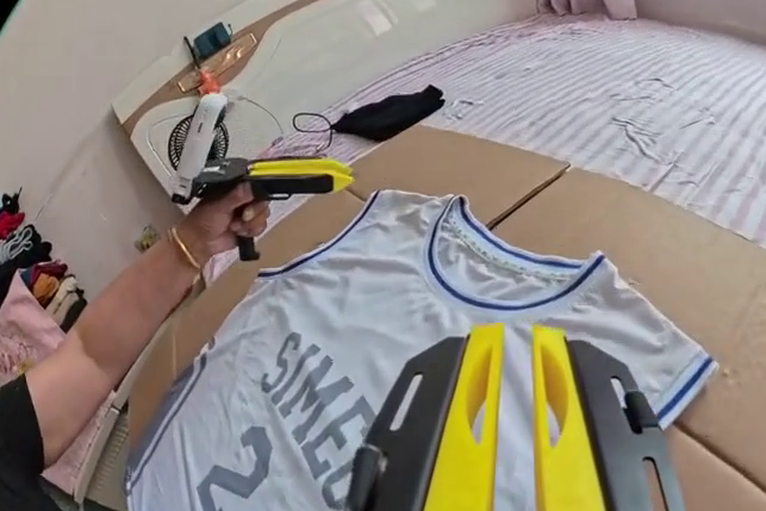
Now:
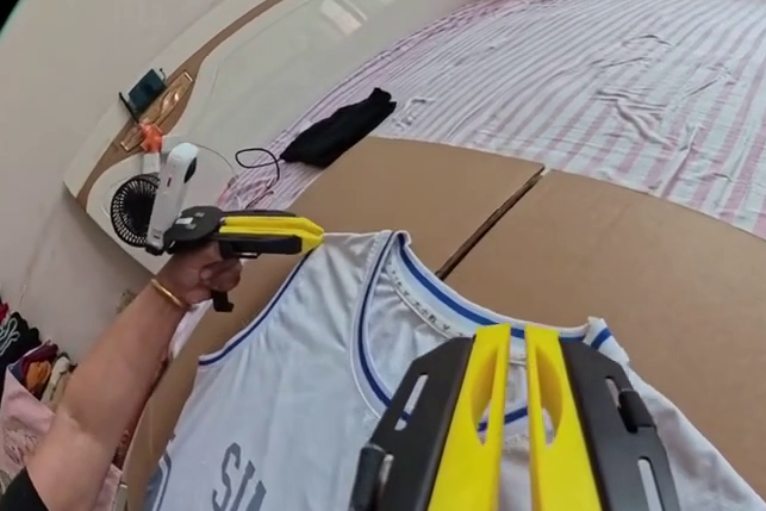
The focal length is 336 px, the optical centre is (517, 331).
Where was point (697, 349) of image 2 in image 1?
[662, 266]
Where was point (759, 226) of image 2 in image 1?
[711, 214]
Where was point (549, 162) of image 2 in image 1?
[574, 162]
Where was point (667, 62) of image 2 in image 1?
[668, 102]
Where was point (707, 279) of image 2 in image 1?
[671, 233]
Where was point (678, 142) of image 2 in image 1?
[665, 159]
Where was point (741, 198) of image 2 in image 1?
[703, 196]
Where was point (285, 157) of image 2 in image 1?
[337, 128]
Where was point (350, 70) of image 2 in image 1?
[396, 65]
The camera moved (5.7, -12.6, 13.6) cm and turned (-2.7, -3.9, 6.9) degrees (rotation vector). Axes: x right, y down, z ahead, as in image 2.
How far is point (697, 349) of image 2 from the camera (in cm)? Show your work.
In image 1: (662, 266)
Lens distortion: too large to triangulate
Depth: about 21.5 cm
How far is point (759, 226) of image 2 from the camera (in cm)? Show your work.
In image 1: (711, 214)
Lens distortion: too large to triangulate
Depth: about 27.0 cm
